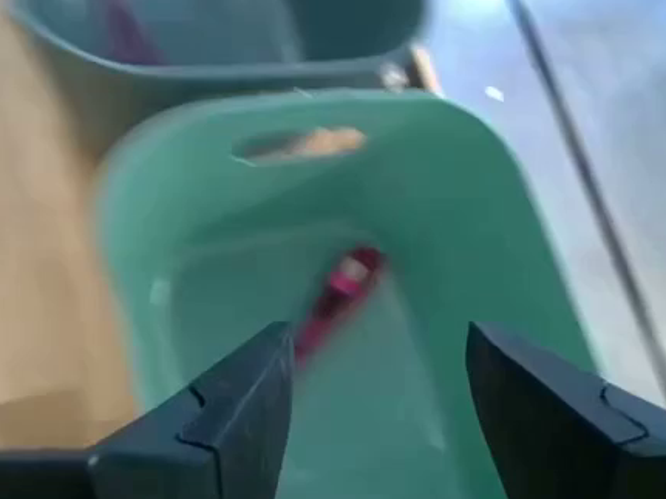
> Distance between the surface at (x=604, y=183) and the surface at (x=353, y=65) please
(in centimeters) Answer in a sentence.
A string stretched from the surface at (x=604, y=183) to the surface at (x=353, y=65) would measure 113.0 cm.
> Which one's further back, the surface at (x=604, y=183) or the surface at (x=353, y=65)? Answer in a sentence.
Looking at the surface at (x=604, y=183) and the surface at (x=353, y=65), the one further back is the surface at (x=604, y=183).
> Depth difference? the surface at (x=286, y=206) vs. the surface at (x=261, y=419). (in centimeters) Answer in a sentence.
Behind the surface at (x=261, y=419), at a greater camera distance, sits the surface at (x=286, y=206), by 19.5 cm.
